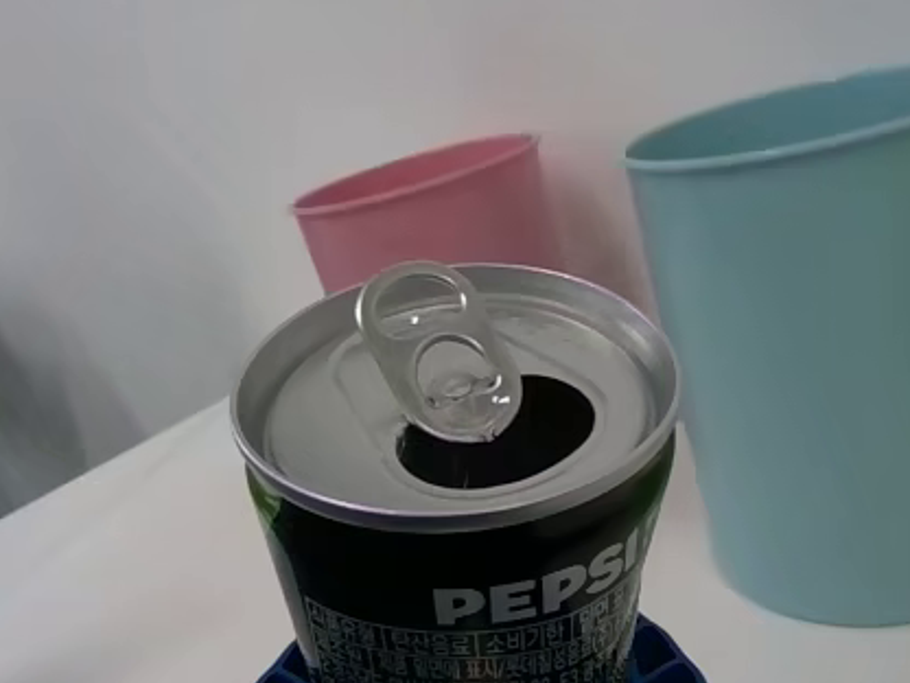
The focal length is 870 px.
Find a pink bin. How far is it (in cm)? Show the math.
Pixel: (497, 195)
Endpoints: (300, 226), (546, 200)
Apparent size = sqrt((546 - 300)**2 + (226 - 200)**2) = 247 px
Actual size ~ 14.9 cm
Depth = focal length * actual size / apparent size = 870 * 14.9 / 247 = 52.5 cm
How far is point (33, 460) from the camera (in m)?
2.064
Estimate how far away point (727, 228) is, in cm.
33.5
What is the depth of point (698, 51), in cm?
48.3
